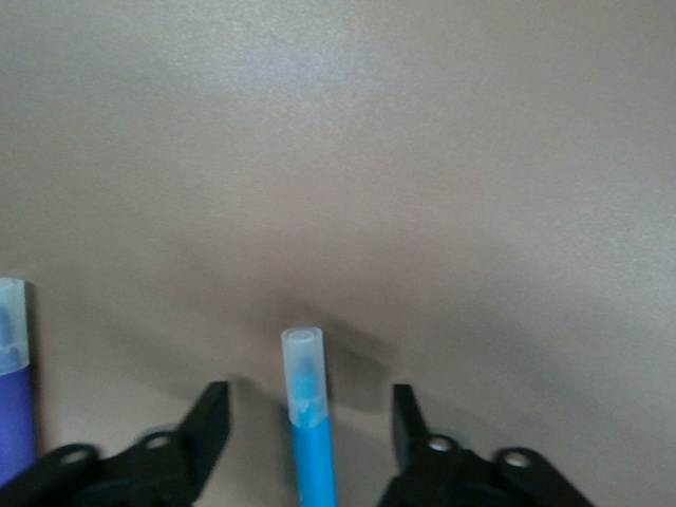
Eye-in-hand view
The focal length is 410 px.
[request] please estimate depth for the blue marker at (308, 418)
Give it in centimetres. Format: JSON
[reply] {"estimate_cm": 15.8}
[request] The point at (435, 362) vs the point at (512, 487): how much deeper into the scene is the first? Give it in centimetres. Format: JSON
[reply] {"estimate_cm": 6.5}
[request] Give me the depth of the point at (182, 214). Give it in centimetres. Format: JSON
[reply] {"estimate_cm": 15.4}
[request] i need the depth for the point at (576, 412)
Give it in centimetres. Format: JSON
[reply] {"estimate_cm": 16.2}
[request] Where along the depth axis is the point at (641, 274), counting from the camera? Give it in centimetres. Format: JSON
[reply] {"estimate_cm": 15.1}
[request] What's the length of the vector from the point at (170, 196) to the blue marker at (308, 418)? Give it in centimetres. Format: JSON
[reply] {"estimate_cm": 10.0}
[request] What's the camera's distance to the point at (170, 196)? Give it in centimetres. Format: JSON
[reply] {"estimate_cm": 15.3}
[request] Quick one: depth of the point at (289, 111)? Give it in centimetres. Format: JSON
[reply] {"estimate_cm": 14.6}
